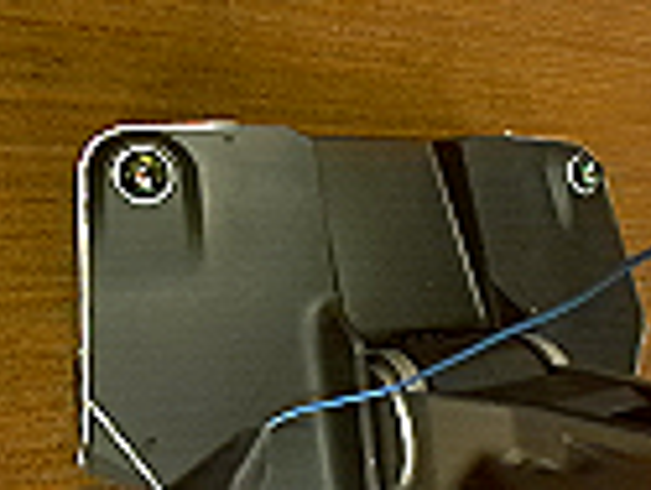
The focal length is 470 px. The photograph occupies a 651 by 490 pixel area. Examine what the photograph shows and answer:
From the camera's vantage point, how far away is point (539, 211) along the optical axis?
23.33 inches

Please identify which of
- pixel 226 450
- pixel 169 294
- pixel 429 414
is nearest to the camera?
pixel 226 450

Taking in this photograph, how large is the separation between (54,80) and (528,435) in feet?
2.448

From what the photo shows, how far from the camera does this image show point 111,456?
39.3 centimetres

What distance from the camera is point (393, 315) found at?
52.7cm

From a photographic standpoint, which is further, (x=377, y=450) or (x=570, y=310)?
(x=570, y=310)

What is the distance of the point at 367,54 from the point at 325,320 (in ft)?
1.797

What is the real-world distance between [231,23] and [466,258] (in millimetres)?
567

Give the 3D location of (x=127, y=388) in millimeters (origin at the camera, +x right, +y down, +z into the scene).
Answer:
(-170, 123, 408)

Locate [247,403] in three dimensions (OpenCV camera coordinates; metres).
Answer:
(-0.071, 0.144, 0.429)

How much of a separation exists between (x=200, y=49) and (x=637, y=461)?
31.08 inches

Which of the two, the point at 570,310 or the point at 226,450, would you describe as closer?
the point at 226,450

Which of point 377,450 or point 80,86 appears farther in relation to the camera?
point 80,86

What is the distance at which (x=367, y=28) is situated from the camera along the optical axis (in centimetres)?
83.4

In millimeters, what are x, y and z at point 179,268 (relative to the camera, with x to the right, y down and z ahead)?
(-135, 22, 440)

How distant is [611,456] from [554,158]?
0.480m

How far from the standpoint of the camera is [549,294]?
570mm

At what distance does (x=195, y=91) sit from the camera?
0.743 meters

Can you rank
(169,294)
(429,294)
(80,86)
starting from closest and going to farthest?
(169,294) → (429,294) → (80,86)

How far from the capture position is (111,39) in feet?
2.419

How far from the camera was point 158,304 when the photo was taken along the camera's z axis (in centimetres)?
42.8

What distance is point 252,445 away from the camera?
10.9cm

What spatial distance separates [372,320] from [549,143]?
13.66 inches
